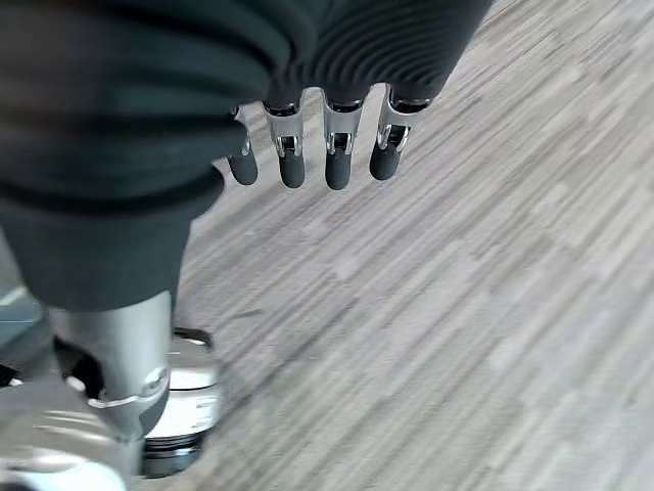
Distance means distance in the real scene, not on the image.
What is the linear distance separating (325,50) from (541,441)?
2.623 feet

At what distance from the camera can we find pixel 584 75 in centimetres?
83.0

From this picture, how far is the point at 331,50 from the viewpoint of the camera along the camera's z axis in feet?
0.221

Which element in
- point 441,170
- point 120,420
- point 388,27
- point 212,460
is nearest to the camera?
point 388,27

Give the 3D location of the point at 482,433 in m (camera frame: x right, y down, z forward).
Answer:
(0.322, 0.322, 0.605)

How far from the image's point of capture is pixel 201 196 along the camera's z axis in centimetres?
6.5

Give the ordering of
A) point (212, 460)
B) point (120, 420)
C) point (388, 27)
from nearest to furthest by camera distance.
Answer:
point (388, 27), point (120, 420), point (212, 460)

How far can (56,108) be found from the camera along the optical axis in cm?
4.3

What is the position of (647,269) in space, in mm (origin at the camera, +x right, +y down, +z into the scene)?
(777, 20, 735)

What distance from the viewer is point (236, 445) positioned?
0.548m

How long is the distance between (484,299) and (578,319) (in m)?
0.214

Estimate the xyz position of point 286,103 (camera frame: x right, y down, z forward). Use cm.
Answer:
(-0.9, -5.5, 11.3)

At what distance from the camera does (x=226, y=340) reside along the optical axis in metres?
0.580

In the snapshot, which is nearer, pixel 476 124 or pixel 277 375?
pixel 277 375

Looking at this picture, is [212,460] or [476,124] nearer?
[212,460]

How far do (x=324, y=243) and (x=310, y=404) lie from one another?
0.302 metres

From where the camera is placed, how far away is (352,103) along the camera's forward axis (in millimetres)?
97

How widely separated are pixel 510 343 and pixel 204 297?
609 millimetres

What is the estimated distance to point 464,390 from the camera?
0.620m

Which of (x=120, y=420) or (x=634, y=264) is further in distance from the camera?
(x=634, y=264)

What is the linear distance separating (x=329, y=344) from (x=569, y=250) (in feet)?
1.915

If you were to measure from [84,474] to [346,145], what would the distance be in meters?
0.285

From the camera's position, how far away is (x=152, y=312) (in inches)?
2.92
